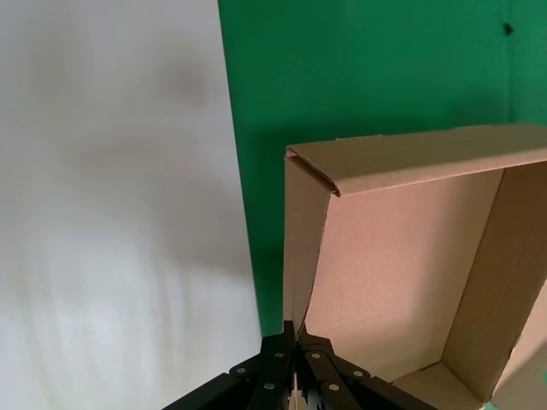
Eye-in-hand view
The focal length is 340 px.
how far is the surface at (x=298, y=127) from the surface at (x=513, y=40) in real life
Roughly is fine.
roughly 25 centimeters
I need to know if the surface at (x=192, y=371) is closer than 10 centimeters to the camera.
no
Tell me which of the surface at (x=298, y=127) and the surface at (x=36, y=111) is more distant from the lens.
the surface at (x=298, y=127)
